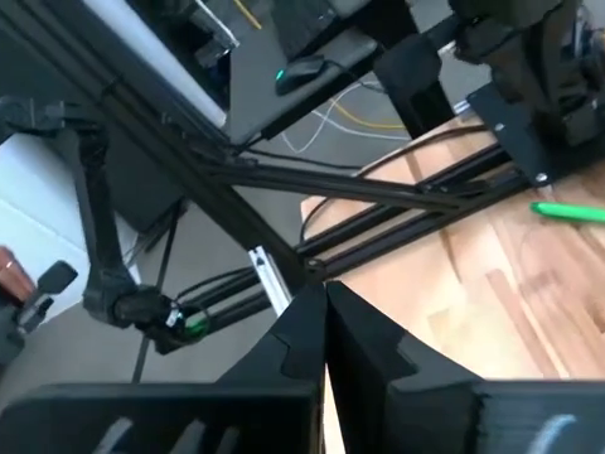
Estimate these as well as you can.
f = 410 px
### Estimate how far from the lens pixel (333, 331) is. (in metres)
0.086 m

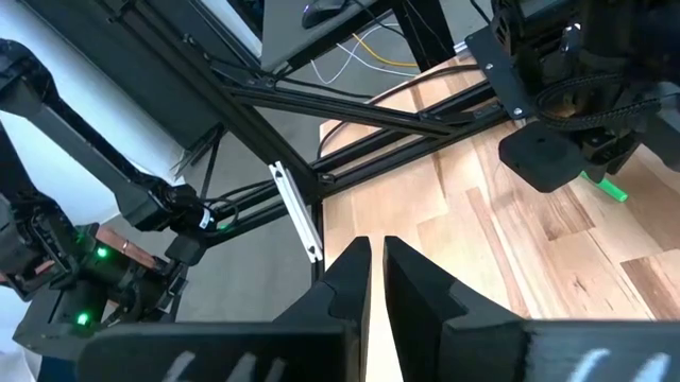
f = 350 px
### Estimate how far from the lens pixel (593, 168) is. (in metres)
0.317 m

